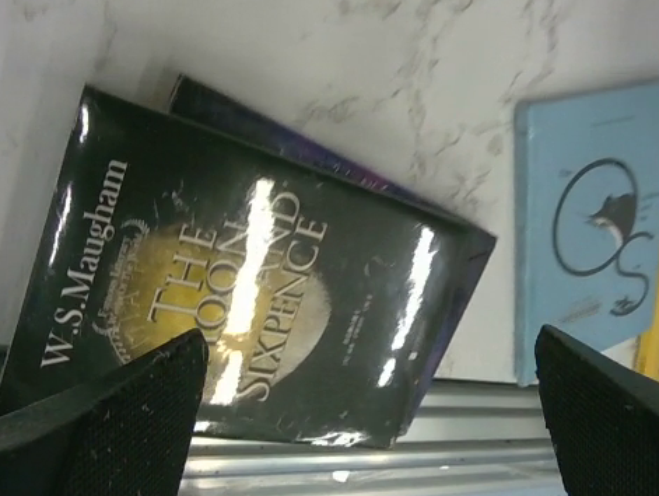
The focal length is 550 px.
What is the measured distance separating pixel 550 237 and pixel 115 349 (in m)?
0.291

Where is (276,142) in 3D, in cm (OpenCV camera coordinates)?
(-2.6, -5.2, 27.6)

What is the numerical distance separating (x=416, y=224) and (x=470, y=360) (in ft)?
0.490

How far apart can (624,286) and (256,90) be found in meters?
0.336

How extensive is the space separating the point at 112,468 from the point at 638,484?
9.0 centimetres

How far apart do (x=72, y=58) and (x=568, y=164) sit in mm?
304

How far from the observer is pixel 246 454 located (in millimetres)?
339

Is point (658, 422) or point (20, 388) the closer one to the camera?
point (658, 422)

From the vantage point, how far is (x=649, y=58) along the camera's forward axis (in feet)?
1.277

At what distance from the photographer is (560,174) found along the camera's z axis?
1.211 ft

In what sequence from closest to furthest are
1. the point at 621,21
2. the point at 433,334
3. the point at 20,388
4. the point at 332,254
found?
the point at 20,388 → the point at 332,254 → the point at 433,334 → the point at 621,21

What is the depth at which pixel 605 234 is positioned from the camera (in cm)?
40.3

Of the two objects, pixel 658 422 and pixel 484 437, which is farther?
pixel 484 437

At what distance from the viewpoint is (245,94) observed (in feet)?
0.932

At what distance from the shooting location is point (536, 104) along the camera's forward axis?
34.8cm

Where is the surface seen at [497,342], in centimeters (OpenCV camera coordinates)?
(12.8, 7.2, 40.6)

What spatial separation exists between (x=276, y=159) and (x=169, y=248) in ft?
0.209

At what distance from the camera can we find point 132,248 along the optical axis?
0.246 metres

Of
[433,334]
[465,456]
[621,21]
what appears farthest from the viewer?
[465,456]

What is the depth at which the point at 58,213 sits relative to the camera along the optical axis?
0.762 ft

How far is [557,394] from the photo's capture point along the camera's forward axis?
12.4cm

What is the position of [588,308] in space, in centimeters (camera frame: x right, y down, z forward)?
(20.8, 4.9, 42.1)

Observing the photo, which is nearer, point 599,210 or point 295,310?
point 295,310
